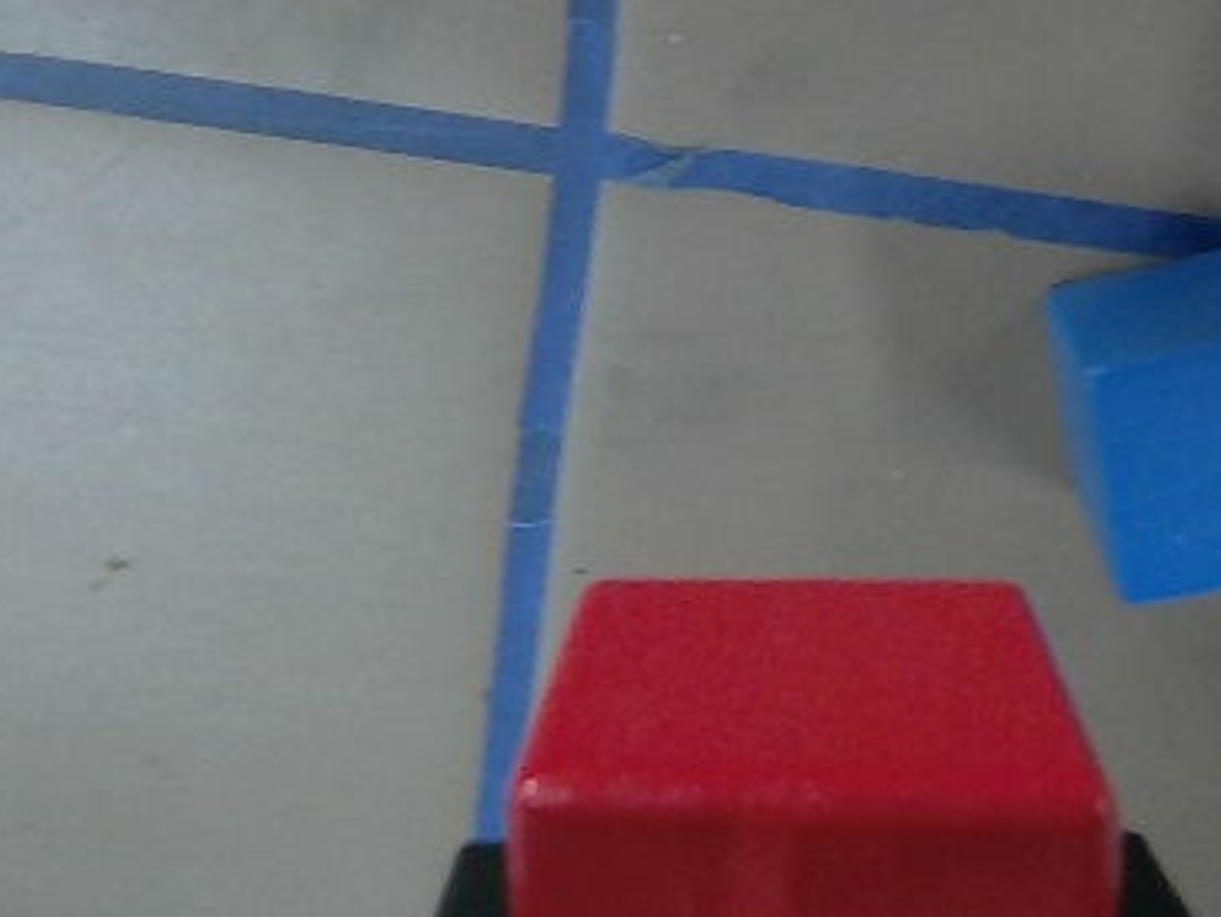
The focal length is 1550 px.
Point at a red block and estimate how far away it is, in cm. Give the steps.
Pixel: (819, 831)
Edges: (508, 873), (1115, 873)
Size in the image = 1115 - 508 = 607 px
Actual size ≈ 5.0 cm
Distance = focal length × actual size / size in the image = 1550 × 5.0 / 607 = 12.8 cm
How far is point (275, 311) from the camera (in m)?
0.333
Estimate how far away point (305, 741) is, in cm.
36.8
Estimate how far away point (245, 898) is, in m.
0.385
